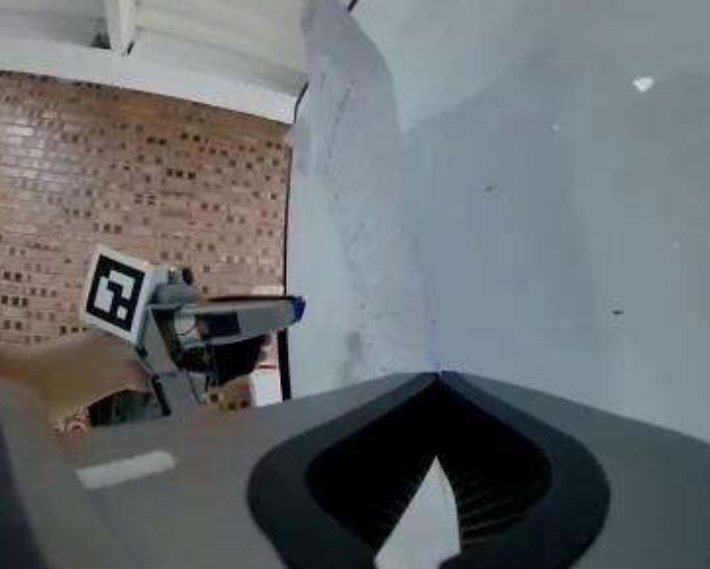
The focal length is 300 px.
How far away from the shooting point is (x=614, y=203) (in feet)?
0.279

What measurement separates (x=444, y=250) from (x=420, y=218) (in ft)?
0.123

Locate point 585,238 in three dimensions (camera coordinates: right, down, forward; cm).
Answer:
(9.7, -1.7, 10.0)

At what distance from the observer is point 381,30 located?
0.282 metres

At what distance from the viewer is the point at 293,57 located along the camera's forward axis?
1.751 m

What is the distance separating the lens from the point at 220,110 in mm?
1848

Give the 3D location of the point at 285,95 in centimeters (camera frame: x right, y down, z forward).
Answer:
(-62.1, -144.7, 209.1)

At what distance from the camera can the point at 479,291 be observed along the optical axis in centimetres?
16.2

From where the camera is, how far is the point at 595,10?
7.1cm

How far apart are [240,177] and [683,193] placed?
2225 millimetres

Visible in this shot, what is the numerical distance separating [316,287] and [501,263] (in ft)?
1.134

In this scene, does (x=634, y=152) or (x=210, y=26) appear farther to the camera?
(x=210, y=26)

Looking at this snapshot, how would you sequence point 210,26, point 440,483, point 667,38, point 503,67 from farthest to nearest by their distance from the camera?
point 210,26 → point 440,483 → point 503,67 → point 667,38

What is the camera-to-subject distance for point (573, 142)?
3.86 inches

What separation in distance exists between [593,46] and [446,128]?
0.367 ft

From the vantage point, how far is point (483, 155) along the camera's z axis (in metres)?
0.151

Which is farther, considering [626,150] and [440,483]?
[440,483]

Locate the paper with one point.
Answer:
[334,185]
